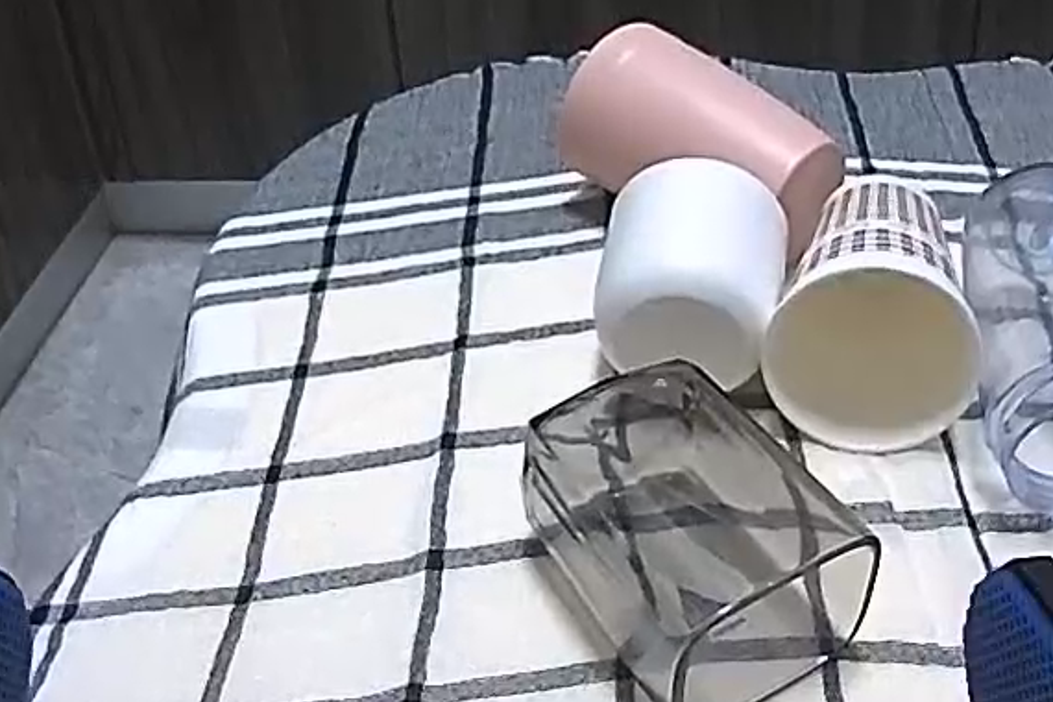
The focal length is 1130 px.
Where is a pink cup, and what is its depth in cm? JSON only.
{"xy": [649, 96], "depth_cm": 45.6}
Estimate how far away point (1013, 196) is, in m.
0.376
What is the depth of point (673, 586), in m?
0.272
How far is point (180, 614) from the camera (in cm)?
33.3
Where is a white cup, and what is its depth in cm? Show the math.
Location: (689, 279)
Edge pixels: (603, 254), (781, 284)
Span in the image = sqrt((781 - 603)^2 + (284 - 254)^2) = 181 px
Physical span ≈ 6.2 cm
Distance = focal length * physical span / span in the image = 1130 * 6.2 / 181 = 38.7 cm
